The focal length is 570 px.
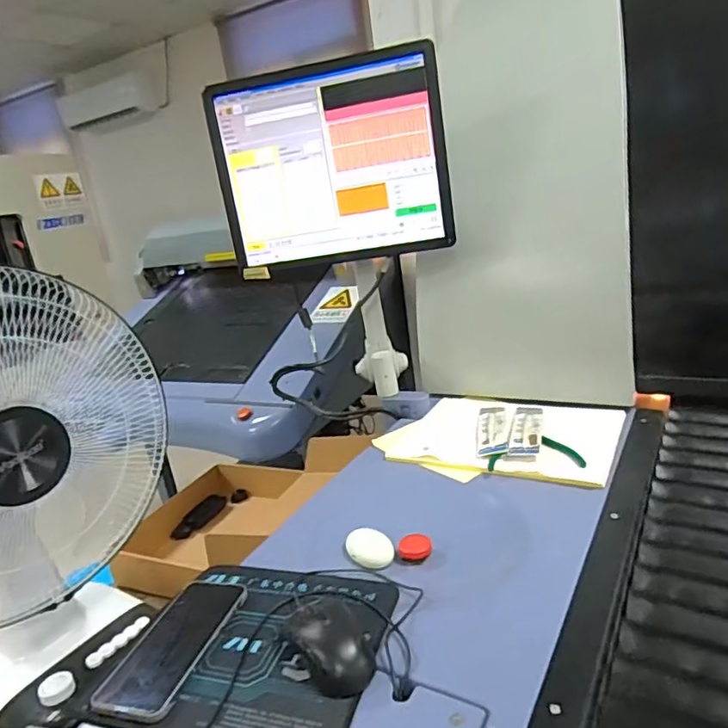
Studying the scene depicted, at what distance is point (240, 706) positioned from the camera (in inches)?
18.65

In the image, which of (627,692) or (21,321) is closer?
(627,692)

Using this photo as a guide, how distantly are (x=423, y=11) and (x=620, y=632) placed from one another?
6.004 feet

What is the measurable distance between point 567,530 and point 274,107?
0.760 m

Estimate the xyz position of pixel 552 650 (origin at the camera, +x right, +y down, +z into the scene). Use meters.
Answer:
(0.161, 0.245, 0.483)

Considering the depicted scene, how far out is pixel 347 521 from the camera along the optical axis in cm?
74.2

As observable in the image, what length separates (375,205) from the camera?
93.3cm

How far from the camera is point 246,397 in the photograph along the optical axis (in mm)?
1695

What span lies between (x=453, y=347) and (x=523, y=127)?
1.256 feet

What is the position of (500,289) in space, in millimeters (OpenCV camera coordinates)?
(232, -127, 961)

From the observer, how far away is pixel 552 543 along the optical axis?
0.624m

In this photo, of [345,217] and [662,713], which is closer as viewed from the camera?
[662,713]

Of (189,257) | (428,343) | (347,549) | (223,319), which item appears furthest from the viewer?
(189,257)

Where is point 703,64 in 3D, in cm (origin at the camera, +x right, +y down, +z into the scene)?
(88.8, -78.4, 147.8)

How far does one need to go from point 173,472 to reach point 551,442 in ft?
6.642

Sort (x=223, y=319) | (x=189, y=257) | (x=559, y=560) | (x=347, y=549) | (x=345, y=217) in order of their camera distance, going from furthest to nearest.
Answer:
(x=189, y=257) → (x=223, y=319) → (x=345, y=217) → (x=347, y=549) → (x=559, y=560)

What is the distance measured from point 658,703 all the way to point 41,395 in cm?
85.1

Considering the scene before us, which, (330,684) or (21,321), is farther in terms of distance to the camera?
(21,321)

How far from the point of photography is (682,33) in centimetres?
149.4

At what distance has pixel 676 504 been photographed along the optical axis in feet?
2.200

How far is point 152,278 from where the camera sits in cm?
253.3

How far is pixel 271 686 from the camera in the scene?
492mm

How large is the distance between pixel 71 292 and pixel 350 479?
51.1 centimetres
